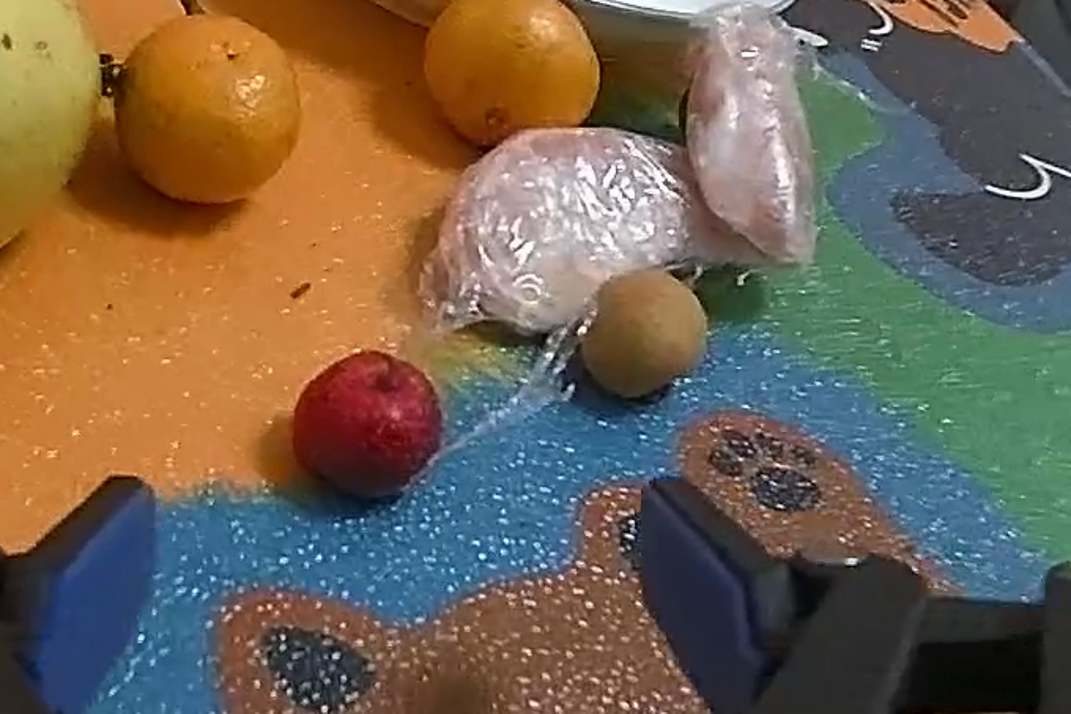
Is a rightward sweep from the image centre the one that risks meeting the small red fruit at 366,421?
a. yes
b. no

b

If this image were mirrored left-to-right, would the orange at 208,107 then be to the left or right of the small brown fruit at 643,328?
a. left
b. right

b

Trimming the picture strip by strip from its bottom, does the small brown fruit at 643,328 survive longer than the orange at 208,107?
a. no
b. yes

a

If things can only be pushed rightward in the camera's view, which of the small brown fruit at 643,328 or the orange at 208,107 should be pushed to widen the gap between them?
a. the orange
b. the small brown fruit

b

